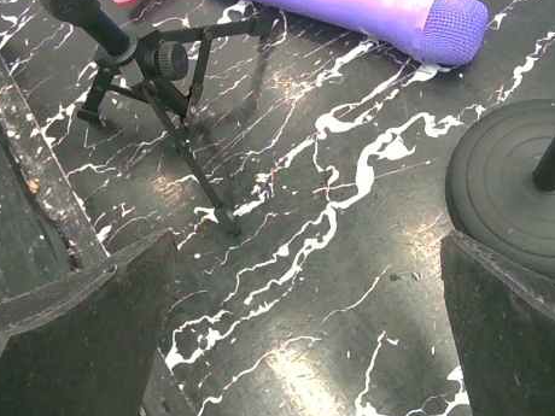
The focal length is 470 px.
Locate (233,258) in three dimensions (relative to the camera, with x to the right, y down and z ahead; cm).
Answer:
(-2.8, 3.3, 31.6)

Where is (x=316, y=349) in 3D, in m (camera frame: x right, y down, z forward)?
(0.024, 0.084, 0.285)

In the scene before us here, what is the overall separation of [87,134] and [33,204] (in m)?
0.069

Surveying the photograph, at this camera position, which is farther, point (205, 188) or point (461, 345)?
point (205, 188)

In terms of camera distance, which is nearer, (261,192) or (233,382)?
(233,382)

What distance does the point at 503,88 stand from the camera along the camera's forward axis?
11.58 inches

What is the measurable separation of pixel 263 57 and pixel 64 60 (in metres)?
0.182

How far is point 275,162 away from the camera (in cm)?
32.6

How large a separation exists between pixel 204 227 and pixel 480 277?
9.38 inches

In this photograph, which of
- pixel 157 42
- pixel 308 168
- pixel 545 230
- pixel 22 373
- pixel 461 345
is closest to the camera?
pixel 22 373

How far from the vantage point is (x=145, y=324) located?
0.129m

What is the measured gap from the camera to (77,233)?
0.361 metres

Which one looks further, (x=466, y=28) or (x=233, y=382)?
(x=233, y=382)

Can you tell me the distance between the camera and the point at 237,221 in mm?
323

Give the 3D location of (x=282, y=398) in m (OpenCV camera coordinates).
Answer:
(0.004, 0.111, 0.283)

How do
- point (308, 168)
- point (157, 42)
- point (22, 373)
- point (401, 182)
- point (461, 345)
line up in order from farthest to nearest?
point (308, 168)
point (401, 182)
point (157, 42)
point (461, 345)
point (22, 373)

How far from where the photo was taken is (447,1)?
27.0 cm

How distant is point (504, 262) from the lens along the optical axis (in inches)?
4.41

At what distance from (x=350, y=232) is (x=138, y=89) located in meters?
0.152

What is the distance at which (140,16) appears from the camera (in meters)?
0.400

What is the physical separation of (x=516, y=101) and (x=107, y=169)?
0.957 ft

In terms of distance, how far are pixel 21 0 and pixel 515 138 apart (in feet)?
1.477

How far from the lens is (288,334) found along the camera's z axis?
11.50 inches
